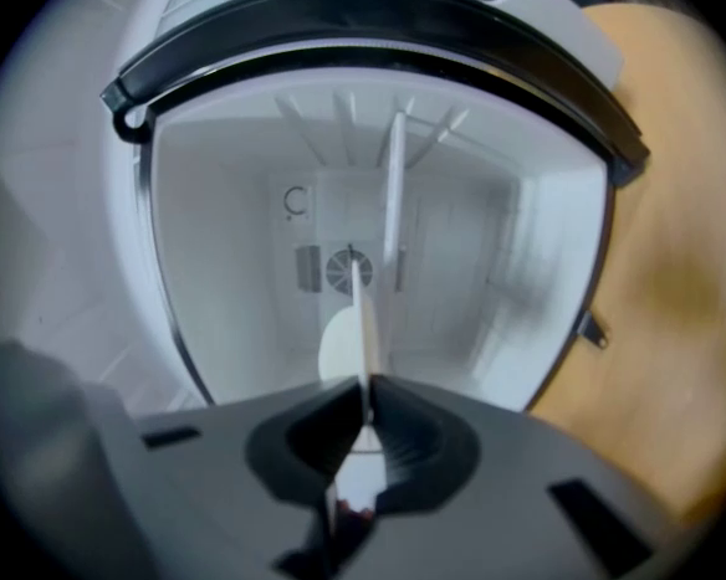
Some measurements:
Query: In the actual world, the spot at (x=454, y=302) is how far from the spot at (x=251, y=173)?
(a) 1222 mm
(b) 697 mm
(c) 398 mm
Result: (c) 398 mm
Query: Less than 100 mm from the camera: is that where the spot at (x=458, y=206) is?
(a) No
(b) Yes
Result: (a) No
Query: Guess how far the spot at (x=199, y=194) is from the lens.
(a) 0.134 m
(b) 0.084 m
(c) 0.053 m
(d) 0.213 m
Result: (a) 0.134 m
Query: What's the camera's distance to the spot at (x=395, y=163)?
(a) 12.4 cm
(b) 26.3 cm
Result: (a) 12.4 cm
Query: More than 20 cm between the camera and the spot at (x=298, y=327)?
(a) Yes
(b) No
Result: (a) Yes
